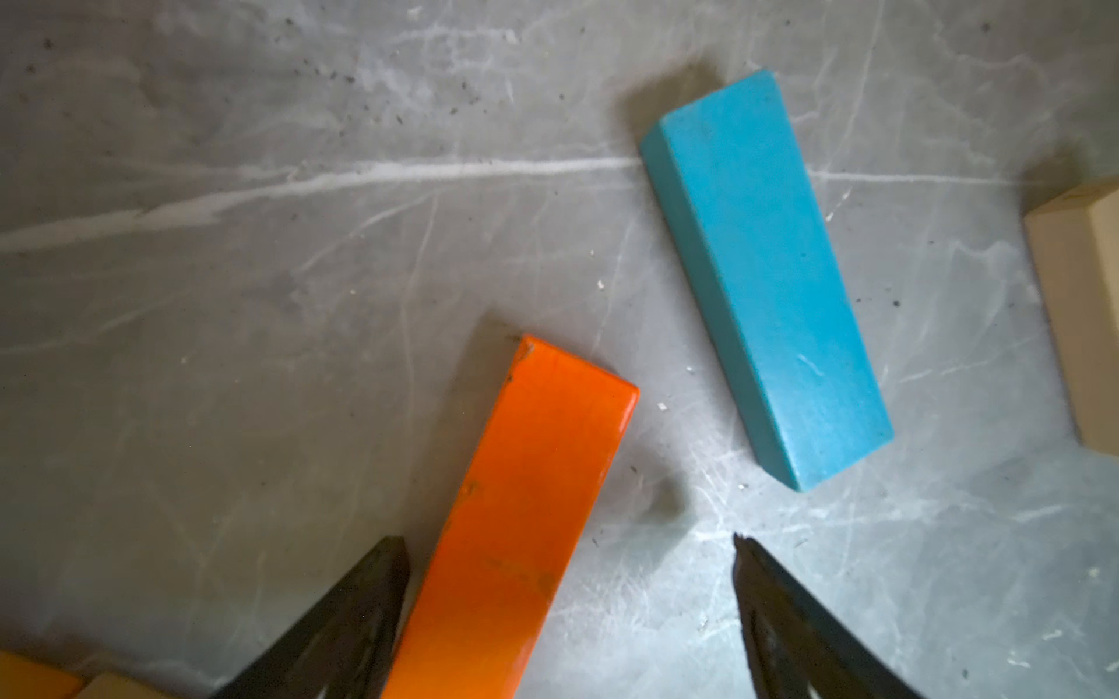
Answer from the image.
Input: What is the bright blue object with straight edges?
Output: a rectangular block
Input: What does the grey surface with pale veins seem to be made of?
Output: It looks like marble or a similar polished stone.
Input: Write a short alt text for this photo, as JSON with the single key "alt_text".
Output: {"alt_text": "Orange, blue and tan blocks on a grey veined surface, with two dark gripper fingers at the bottom edge"}
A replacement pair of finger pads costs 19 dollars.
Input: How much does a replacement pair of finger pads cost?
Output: 19 dollars
Input: How far does the blue block at (x=763, y=278) extend at its longest?
Output: It measures roughly 89 mm.
